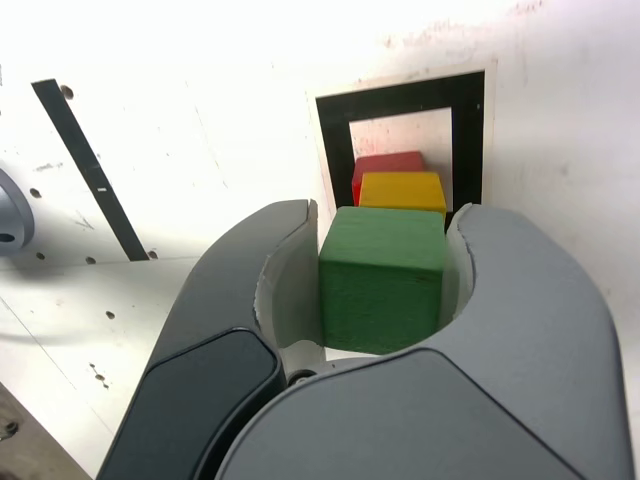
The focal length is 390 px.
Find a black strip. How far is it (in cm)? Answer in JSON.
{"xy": [47, 90], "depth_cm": 26.3}
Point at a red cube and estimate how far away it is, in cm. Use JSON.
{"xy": [405, 160], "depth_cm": 23.9}
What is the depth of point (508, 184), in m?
0.25
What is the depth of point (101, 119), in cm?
26.8
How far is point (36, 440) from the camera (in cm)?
221.0
